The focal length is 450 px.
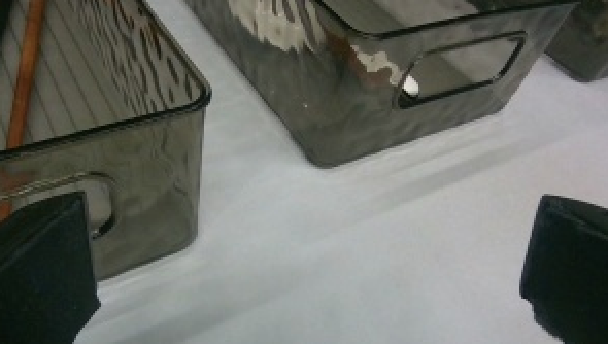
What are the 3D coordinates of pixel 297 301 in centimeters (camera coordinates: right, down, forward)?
(-0.3, 5.3, 17.9)

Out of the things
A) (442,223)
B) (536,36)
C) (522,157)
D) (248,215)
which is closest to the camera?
(248,215)

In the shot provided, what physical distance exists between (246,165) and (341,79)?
0.07m

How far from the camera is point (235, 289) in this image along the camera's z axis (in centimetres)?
17.7

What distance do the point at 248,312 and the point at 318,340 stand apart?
29mm

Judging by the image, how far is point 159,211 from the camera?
15.6 cm

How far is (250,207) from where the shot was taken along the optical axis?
0.681 feet

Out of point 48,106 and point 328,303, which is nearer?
point 328,303

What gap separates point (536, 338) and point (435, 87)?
0.17 m

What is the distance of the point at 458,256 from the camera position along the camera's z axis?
0.698 feet

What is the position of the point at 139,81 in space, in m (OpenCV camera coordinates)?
(-0.075, -0.041, 0.198)

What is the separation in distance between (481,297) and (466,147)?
101 mm

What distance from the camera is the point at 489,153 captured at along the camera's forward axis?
270mm

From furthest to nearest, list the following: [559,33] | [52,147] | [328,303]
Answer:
[559,33], [328,303], [52,147]

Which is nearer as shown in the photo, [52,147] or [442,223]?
[52,147]

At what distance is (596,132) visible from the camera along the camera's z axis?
0.31 m

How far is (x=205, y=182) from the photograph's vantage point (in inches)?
8.34

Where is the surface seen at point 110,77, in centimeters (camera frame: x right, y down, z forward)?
(-10.8, -5.3, 24.3)

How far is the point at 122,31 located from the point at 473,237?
189 millimetres

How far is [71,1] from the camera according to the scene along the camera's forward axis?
278mm

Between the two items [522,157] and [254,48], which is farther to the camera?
[522,157]

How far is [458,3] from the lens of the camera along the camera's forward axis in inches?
12.34

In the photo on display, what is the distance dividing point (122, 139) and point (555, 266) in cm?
10.7
